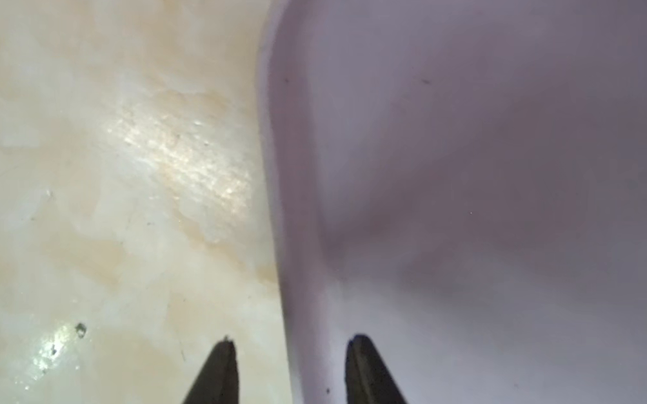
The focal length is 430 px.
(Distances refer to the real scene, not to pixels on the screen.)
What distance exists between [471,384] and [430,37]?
88mm

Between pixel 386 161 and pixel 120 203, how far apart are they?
72 mm

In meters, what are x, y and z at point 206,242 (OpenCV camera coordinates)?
(-0.033, 0.010, 0.120)

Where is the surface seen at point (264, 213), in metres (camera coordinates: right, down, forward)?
(-0.016, 0.002, 0.115)

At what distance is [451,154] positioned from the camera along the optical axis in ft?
0.343

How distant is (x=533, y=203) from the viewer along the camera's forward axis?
0.108 metres

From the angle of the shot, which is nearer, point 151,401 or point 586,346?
point 586,346

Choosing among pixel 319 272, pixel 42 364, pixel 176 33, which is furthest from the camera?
pixel 42 364

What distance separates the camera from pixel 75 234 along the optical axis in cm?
12.2

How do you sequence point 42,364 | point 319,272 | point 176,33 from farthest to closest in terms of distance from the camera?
point 42,364
point 319,272
point 176,33

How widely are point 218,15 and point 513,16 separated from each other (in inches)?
2.59

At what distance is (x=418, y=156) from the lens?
105 mm

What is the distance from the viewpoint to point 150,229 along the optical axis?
0.394 ft

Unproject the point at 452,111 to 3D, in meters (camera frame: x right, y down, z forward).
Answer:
(0.029, -0.020, 0.100)

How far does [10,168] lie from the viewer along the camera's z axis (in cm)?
11.6

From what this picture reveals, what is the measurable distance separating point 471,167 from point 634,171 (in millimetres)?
35

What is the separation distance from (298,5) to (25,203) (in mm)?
94

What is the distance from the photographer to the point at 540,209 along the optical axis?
109 millimetres

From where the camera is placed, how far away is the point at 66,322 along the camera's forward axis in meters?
0.134

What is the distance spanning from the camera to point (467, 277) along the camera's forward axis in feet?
0.384

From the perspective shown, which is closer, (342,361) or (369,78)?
(369,78)

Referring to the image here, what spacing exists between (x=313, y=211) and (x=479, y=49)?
53 mm

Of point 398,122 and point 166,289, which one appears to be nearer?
point 398,122
